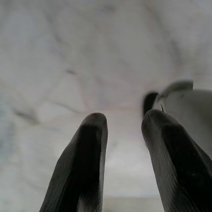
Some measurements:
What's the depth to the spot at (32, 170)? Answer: 76.1 centimetres
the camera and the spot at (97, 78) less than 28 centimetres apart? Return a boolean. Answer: false
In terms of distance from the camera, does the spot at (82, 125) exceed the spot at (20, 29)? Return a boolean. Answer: false
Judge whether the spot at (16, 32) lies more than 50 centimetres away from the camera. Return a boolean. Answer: true
